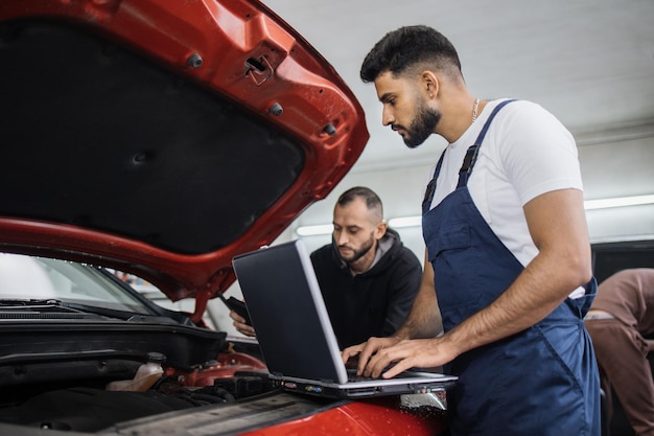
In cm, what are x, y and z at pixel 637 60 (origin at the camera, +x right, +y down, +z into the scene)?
(256, -130, 474)

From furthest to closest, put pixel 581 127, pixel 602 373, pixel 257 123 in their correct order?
pixel 581 127 > pixel 602 373 > pixel 257 123

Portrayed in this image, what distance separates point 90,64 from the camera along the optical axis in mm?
1212

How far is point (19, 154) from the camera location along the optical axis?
1.38m

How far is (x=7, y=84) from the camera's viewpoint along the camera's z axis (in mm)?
1186

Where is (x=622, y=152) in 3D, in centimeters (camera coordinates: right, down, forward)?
(327, -73, 637)

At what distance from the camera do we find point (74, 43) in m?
1.15

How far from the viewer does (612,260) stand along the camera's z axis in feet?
13.4

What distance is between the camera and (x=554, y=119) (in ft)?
4.53

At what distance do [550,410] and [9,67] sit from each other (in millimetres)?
1320

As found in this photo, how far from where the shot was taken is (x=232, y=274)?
2191 millimetres

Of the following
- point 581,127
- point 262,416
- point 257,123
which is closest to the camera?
point 262,416

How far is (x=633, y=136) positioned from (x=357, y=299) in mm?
4929

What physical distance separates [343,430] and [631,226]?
6.06 m

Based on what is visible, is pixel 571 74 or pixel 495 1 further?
pixel 571 74

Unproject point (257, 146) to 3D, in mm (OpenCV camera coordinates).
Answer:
(-201, -206, 1665)

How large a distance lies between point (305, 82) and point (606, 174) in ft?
19.2

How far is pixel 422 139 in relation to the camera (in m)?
1.65

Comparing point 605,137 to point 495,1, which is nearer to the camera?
point 495,1

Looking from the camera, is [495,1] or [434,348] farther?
[495,1]

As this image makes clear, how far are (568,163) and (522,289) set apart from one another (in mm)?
299

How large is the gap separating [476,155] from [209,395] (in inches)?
34.5

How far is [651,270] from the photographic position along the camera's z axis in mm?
3531
